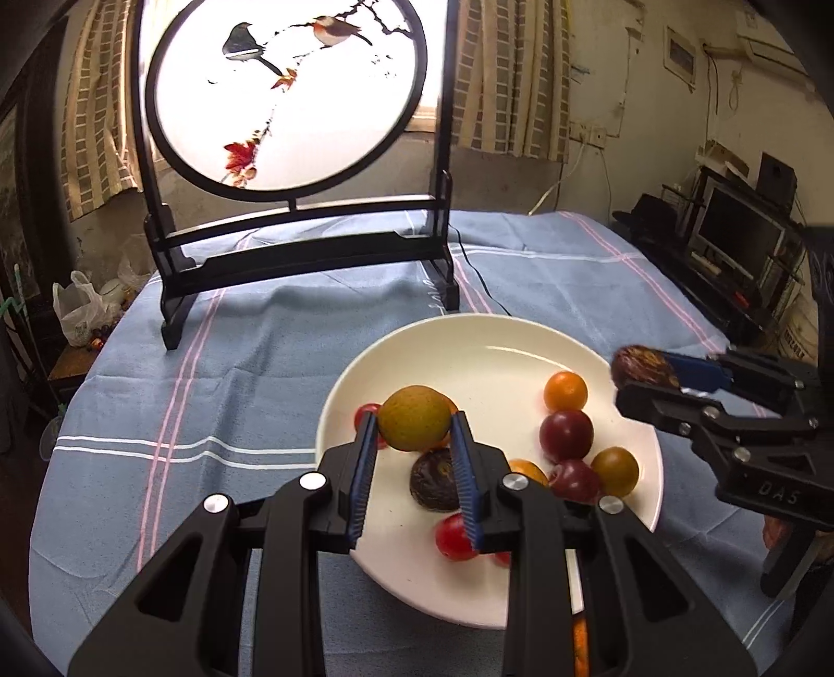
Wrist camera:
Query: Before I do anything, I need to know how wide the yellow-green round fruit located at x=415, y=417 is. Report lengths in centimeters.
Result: 2.6 cm
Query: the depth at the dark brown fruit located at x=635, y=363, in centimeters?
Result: 12.5 cm
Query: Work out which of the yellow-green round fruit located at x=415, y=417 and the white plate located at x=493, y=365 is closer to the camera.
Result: The yellow-green round fruit
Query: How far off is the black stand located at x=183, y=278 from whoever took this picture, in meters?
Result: 0.319 m
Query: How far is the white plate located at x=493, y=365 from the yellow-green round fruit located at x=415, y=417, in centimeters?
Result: 18.4 cm
